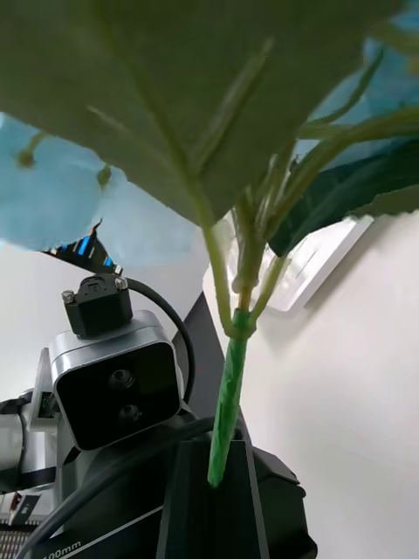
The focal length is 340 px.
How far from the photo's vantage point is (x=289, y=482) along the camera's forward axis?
5.58 inches

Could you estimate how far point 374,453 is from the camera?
1.289ft

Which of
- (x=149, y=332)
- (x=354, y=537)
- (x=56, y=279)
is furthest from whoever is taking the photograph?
(x=56, y=279)

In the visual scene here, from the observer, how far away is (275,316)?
0.645 metres

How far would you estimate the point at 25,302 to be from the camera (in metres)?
1.830

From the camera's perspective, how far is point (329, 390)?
479mm

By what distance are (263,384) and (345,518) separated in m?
0.239

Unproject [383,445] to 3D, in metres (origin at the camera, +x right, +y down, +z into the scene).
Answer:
(0.204, 0.187, 0.387)

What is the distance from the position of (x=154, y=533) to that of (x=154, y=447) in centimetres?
2.9

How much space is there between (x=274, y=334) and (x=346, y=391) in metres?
0.193

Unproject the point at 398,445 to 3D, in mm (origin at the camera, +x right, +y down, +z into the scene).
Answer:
(213, 181, 374)

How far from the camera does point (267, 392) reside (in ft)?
1.942

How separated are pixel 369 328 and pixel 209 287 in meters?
0.534

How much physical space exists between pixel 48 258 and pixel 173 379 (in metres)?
1.865

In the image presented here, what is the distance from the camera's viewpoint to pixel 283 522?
141 mm

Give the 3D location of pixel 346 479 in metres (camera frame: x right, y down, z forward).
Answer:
(0.172, 0.241, 0.412)

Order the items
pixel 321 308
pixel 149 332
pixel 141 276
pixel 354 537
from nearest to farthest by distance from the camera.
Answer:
pixel 149 332 → pixel 354 537 → pixel 321 308 → pixel 141 276

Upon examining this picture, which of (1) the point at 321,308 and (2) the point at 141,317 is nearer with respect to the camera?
(2) the point at 141,317

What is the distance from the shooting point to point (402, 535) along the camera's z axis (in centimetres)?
34.2

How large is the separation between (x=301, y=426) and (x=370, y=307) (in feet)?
0.657

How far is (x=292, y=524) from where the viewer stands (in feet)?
0.471

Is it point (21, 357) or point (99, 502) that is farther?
point (21, 357)

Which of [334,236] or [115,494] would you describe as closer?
[115,494]
